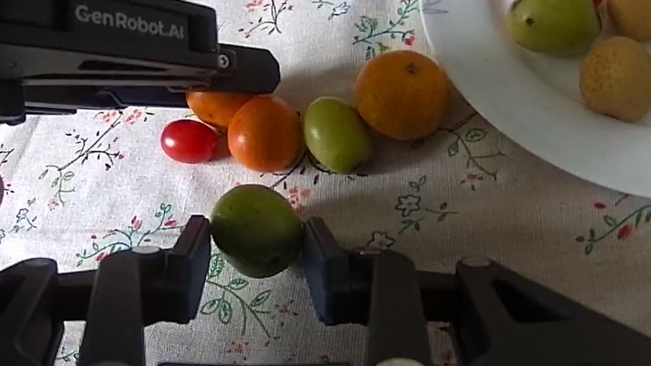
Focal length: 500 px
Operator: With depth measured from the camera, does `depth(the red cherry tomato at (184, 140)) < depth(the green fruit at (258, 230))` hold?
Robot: no
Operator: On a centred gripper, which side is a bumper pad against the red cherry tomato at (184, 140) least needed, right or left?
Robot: right
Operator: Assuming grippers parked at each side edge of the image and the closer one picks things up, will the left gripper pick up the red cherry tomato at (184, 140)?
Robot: yes
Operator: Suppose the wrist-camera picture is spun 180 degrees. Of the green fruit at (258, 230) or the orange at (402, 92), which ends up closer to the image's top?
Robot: the green fruit
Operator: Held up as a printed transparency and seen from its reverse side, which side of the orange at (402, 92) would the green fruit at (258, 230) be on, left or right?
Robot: right
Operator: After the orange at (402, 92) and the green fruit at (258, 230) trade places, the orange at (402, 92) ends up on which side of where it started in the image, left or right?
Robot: left
